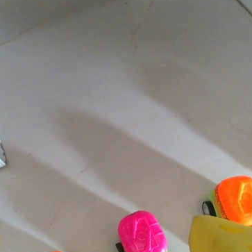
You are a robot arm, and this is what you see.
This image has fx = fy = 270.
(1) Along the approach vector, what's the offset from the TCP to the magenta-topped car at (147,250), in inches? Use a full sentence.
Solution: The forward offset of the magenta-topped car at (147,250) from the gripper's fingertips along the gripper's axis is 1.6 in.
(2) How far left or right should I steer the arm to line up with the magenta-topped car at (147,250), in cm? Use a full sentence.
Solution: To line the gripper up with the magenta-topped car at (147,250), it needs to move 3.2 cm right.
